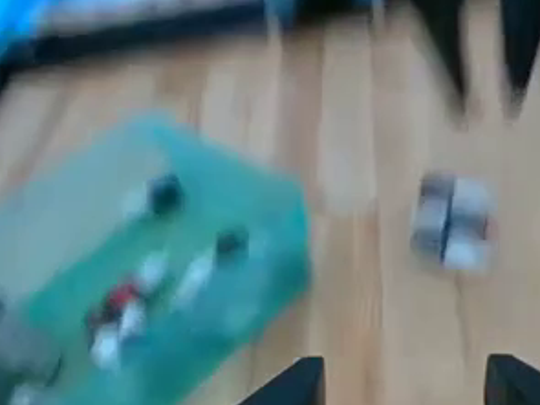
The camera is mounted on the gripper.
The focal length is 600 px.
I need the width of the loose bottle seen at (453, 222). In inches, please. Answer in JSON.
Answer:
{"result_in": 1.8}
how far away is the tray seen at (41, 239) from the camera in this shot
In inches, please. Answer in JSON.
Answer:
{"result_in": 16.3}
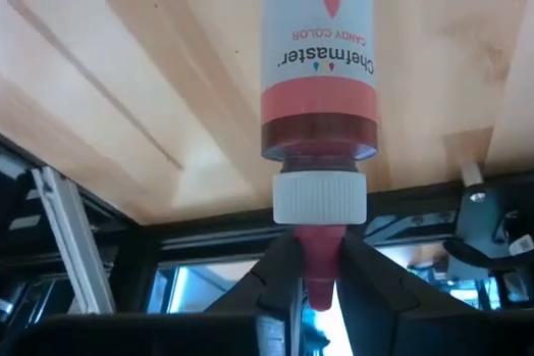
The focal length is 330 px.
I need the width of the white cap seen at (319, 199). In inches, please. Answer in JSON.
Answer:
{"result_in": 0.6}
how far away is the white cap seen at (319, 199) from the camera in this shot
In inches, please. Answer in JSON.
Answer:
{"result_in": 3.5}
